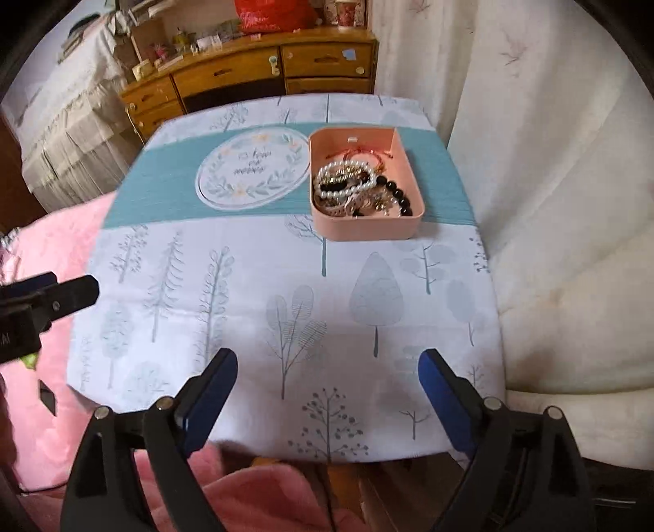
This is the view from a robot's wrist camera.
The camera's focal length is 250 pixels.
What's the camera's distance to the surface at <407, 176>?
0.296m
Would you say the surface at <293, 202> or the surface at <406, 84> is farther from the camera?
the surface at <406, 84>
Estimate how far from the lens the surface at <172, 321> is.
0.264m
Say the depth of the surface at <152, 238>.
0.313m
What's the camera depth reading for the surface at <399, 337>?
0.252m
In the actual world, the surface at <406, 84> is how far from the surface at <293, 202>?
0.508m
